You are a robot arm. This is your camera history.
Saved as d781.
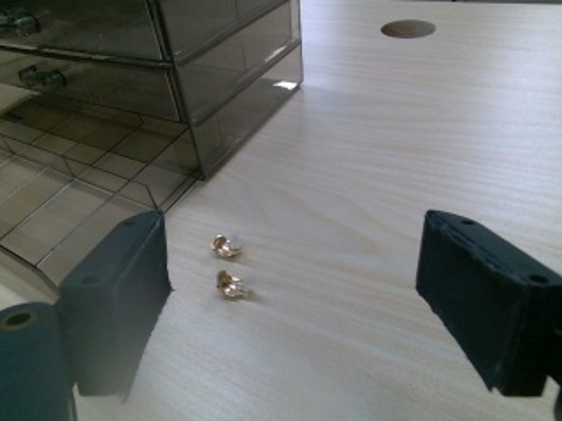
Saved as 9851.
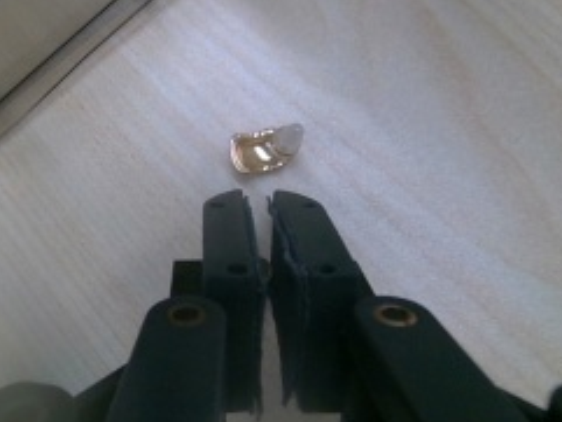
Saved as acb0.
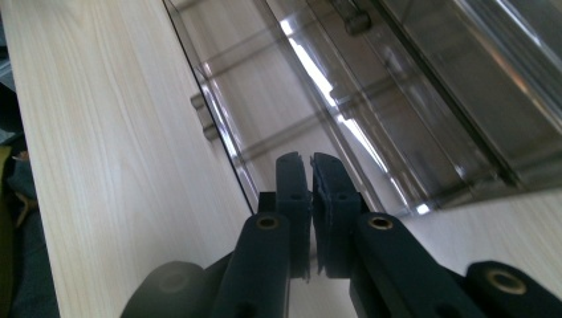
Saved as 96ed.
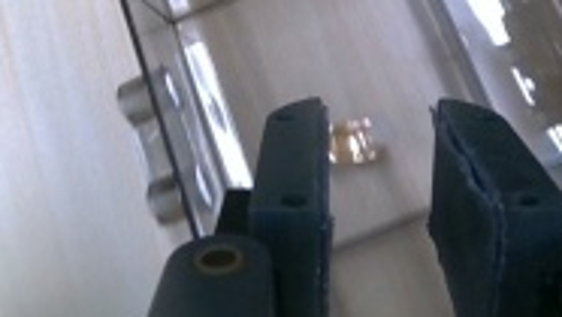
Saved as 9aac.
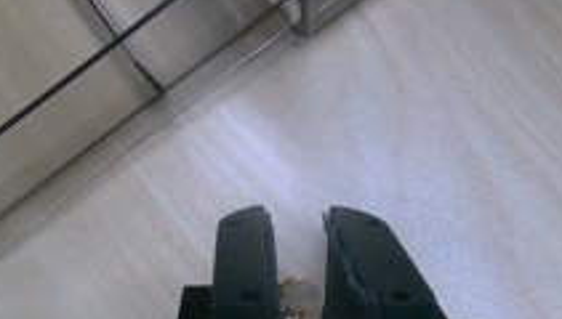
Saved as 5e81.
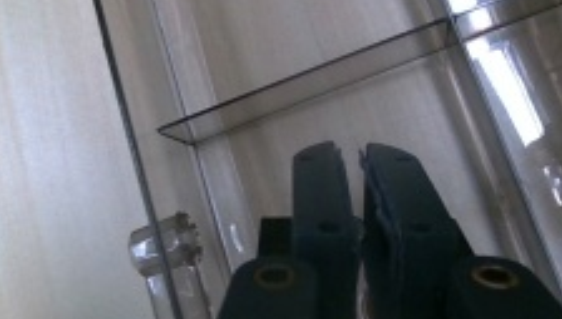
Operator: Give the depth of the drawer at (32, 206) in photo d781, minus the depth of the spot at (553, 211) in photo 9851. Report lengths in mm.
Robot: 104
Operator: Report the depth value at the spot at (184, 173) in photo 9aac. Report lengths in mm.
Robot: 126
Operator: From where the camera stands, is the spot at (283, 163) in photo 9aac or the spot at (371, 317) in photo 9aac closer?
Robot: spot at (371, 317) in photo 9aac
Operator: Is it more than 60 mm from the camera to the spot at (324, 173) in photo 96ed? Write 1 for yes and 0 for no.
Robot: 1
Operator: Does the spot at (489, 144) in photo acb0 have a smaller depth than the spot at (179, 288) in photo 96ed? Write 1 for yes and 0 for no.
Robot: 0
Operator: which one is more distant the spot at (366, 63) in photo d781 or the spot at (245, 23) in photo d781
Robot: spot at (366, 63) in photo d781
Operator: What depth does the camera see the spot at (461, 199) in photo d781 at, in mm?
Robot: 198
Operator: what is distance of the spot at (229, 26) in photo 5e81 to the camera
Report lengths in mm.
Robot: 135
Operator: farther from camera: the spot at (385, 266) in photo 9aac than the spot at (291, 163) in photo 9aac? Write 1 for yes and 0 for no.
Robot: 0
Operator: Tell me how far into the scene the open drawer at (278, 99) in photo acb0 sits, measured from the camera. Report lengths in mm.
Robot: 201
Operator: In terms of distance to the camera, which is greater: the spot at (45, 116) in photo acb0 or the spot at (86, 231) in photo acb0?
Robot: spot at (45, 116) in photo acb0
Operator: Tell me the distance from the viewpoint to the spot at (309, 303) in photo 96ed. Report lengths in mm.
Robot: 75
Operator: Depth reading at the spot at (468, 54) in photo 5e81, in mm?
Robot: 120
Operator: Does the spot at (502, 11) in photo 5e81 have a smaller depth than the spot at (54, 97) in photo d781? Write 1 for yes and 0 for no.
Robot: 1
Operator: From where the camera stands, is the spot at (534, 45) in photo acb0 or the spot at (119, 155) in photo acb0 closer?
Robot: spot at (534, 45) in photo acb0
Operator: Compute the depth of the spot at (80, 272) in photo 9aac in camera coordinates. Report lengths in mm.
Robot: 122
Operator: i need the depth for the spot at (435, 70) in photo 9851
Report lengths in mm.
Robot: 119
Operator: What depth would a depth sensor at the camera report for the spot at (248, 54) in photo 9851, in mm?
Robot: 119
